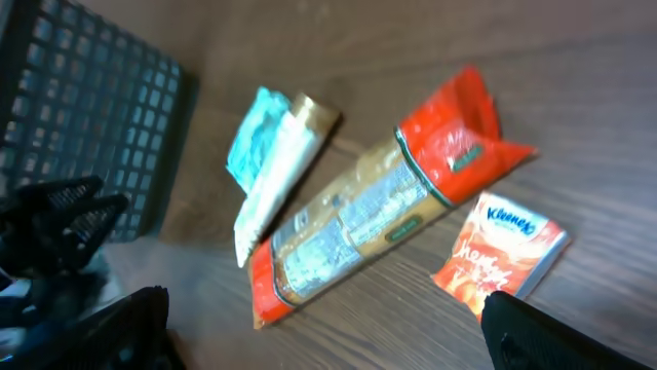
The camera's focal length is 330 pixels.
Determine the physical width of the spaghetti bag at [443, 157].
[1] 4.9 cm
[2] 11.7 cm
[3] 7.5 cm
3
Can you see whether the spaghetti bag at [443, 157] or the small orange packet at [509, 245] is farther from the camera?
[1] the small orange packet
[2] the spaghetti bag
2
how far is it the spaghetti bag at [443, 157] to the small orange packet at [509, 245]
[1] 3.6 cm
[2] 7.0 cm
[3] 1.9 cm
[4] 1.0 cm
2
